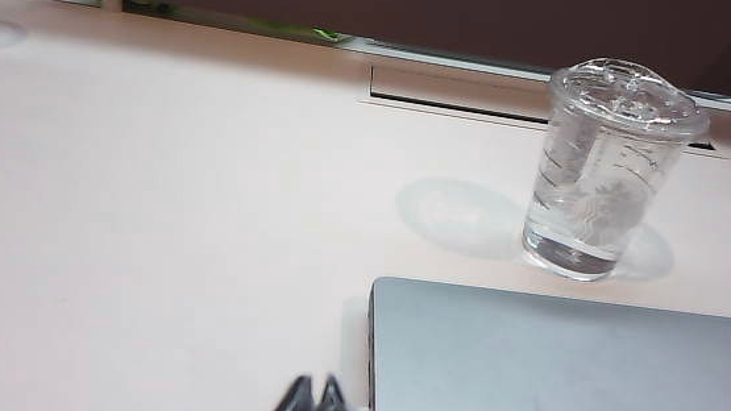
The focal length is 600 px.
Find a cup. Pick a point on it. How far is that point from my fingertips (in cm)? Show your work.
Where the fingertips would meet: pixel (316, 400), depth ≈ 9.5 cm
Cup: pixel (606, 170), depth ≈ 35.1 cm
Forward = object depth − fingertip depth = 35.1 − 9.5 = 25.6 cm
Right of the fingertips ≈ 14.5 cm
Down from the fingertips ≈ -3.2 cm
Straight-line distance = √(forward² + right² + down²) = √(25.6² + 14.5² + (-3.2)²) = 29.6 cm
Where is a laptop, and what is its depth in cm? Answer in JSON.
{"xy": [573, 385], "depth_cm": 29.3}
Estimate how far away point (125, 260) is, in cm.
34.5
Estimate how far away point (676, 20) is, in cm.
69.1
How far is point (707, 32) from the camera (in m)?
0.696
